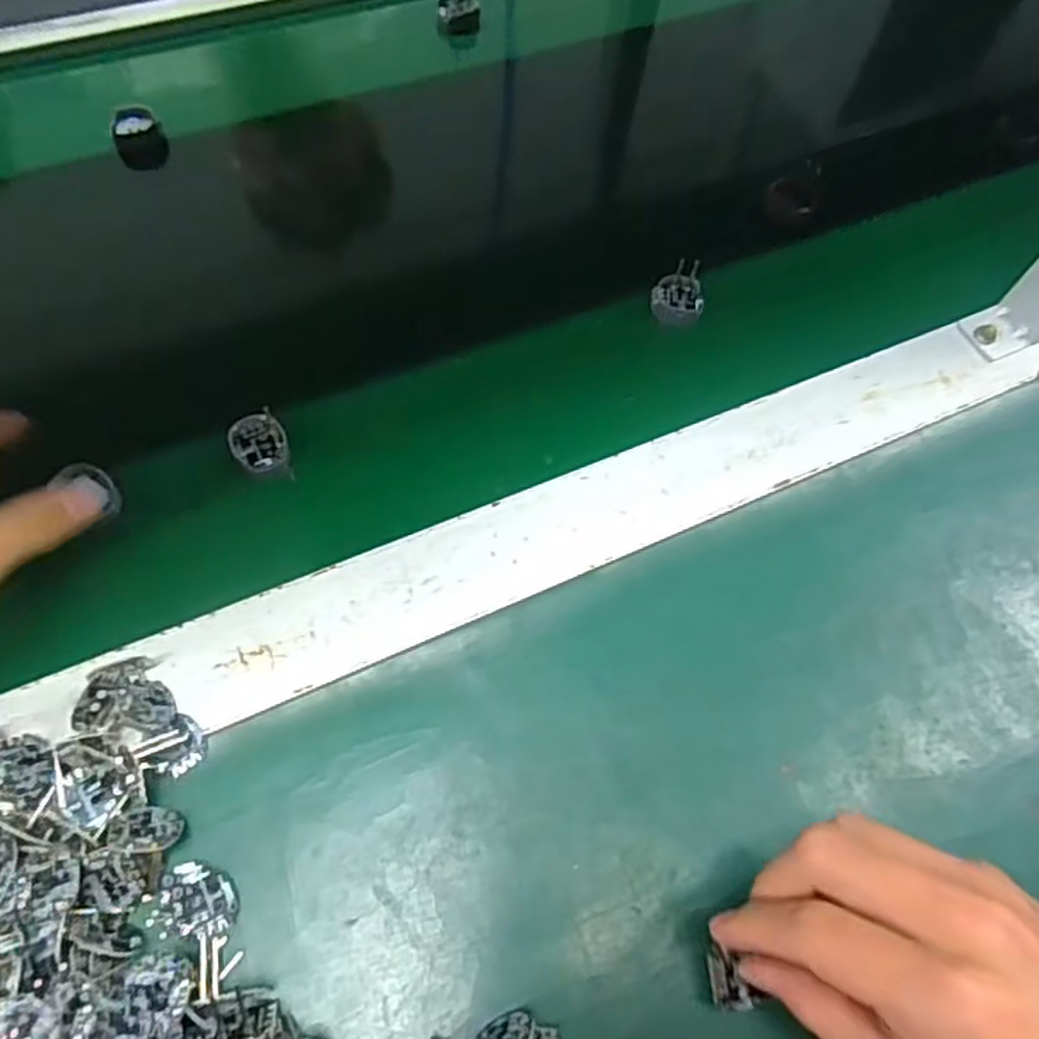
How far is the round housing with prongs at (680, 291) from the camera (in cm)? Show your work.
Edge pixels: (682, 259), (682, 324)
Actual size ~ 3.7 cm
Size in the image = 324 - 259 = 65 px
Focal length ~ 800 px
Distance from the camera = focal length * actual size / size in the image = 800 * 3.7 / 65 = 45.5 cm
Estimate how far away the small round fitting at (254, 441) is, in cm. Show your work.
Edge pixels: (261, 407), (261, 475)
Actual size ~ 3.3 cm
Size in the image = 475 - 407 = 68 px
Distance from the camera = focal length * actual size / size in the image = 800 * 3.3 / 68 = 38.8 cm
